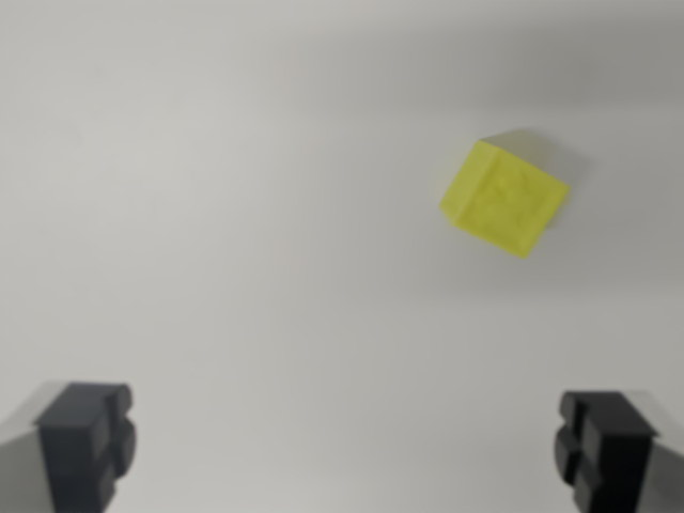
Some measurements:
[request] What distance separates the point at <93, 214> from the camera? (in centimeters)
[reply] The point at <93, 214> sits about 39.3 cm away.
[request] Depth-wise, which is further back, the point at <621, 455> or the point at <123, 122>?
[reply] The point at <123, 122> is farther.
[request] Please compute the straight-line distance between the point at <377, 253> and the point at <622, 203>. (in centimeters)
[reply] About 18.1 cm apart.
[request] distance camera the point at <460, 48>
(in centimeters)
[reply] 36.0 cm, roughly.
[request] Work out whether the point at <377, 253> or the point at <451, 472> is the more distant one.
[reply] I think the point at <451, 472>.
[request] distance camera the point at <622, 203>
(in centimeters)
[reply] It's about 39.5 cm away.
